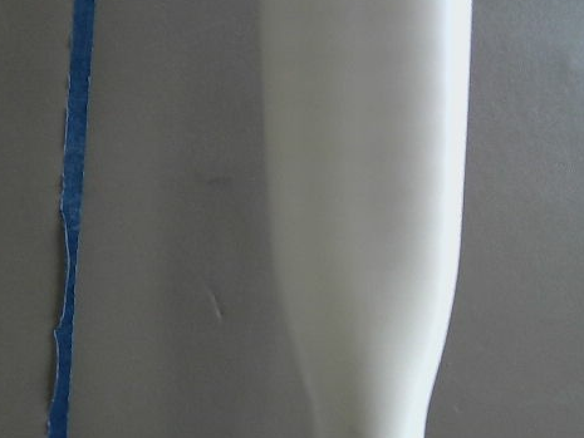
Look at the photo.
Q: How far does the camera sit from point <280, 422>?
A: 33.3 centimetres
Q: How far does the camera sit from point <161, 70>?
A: 28.6 centimetres
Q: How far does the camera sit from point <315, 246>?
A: 13.3 centimetres
